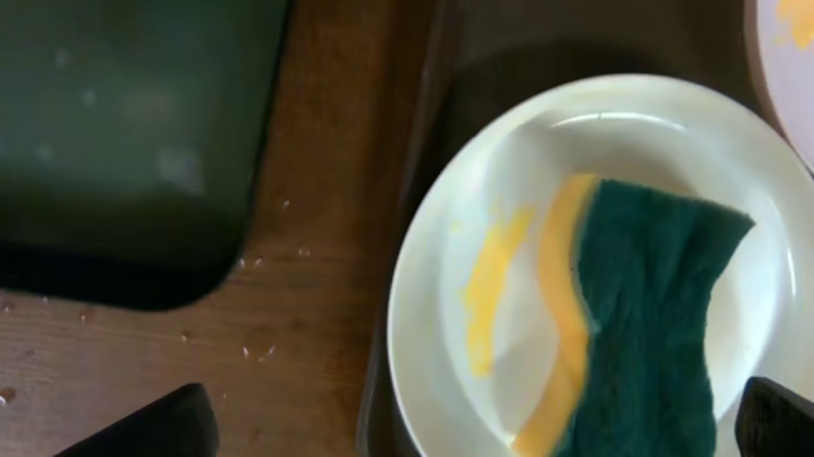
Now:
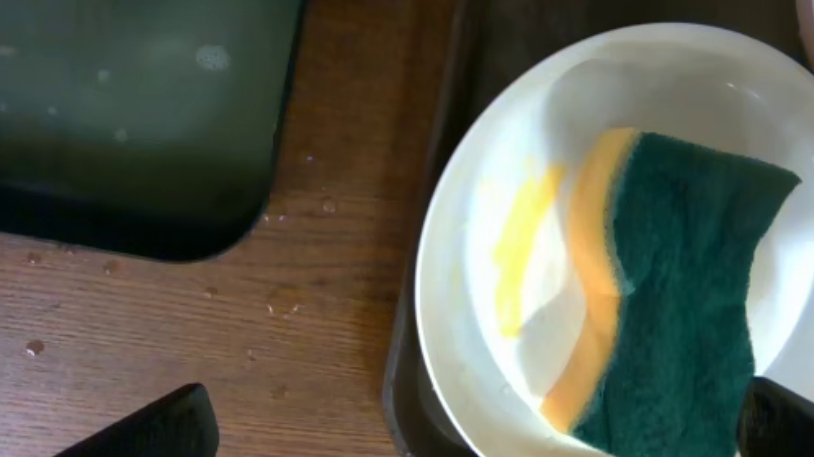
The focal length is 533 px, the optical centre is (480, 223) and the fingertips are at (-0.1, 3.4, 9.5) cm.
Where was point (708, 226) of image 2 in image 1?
[667, 266]
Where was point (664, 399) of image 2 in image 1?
[630, 435]
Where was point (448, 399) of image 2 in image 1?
[421, 437]
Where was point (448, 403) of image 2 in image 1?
[421, 442]
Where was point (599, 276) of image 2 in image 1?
[567, 315]
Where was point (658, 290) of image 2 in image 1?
[622, 329]
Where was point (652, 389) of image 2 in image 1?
[619, 426]
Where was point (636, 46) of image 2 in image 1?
[595, 97]
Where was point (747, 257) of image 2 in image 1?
[704, 296]
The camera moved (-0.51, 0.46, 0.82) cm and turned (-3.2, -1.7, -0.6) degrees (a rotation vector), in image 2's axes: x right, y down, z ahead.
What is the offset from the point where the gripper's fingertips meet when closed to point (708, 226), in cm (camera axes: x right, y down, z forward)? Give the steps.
In image 1: (667, 266)
Lens distortion: small
Without the rotation = (667, 266) rotated by (3.2, 1.7, 0.6) degrees = (684, 238)
Disparity in x = 684 - 708 = -24 px
Pixels from centre = 684 - 480 = 204 px
Depth = (focal length * move right - pixels from centre * move ahead) / disparity = (533 * (-0.51) - 204 * 0.82) / (-24) = (-271.83 - 167.28) / (-24) = -439.11 / (-24) = 18.3 cm
Right of the camera = (x - centre x) * depth / focal length = (708 - 480) * 18.3 / 533 = 7.8 cm
Down from the camera = (y - centre y) * depth / focal length = (226 - 223) * 18.3 / 533 = 0.1 cm
From the fingertips = (right, down, depth) - fingertips = (7.8, 0.1, 18.3) - (-0.1, 3.4, 9.5) = (7.9, -3.3, 8.8) cm
Between the fingers? no
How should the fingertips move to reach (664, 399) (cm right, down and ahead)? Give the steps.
In image 1: (630, 435)
Lens distortion: small
Without the rotation = (630, 435) rotated by (3.2, 1.7, 0.6) degrees = (642, 405)
Disparity in x = 642 - 664 = -22 px
Pixels from centre = 642 - 480 = 162 px
Depth = (focal length * move right - pixels from centre * move ahead) / disparity = (533 * (-0.51) - 162 * 0.82) / (-22) = (-271.83 - 132.84) / (-22) = -404.67 / (-22) = 18.4 cm
Right of the camera = (x - centre x) * depth / focal length = (664 - 480) * 18.4 / 533 = 6.4 cm
Down from the camera = (y - centre y) * depth / focal length = (399 - 223) * 18.4 / 533 = 6.1 cm
From the fingertips = (right, down, depth) - fingertips = (6.4, 6.1, 18.4) - (-0.1, 3.4, 9.5) = (6.5, 2.7, 8.9) cm
Between the fingers? no
